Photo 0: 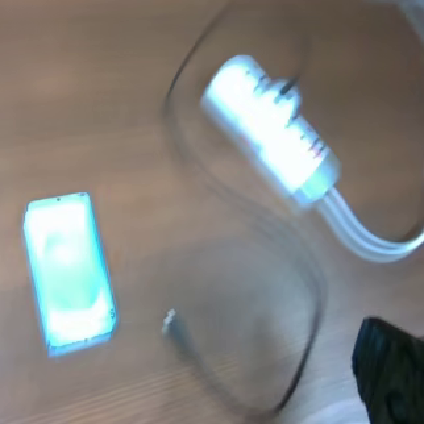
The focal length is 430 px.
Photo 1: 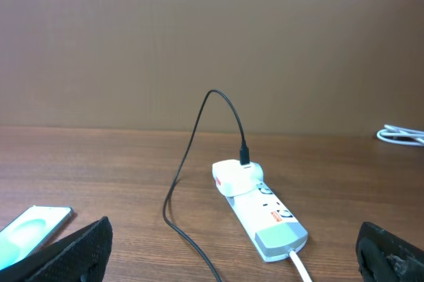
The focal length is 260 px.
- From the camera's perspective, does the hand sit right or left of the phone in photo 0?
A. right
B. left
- A
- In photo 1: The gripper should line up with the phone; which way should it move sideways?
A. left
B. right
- A
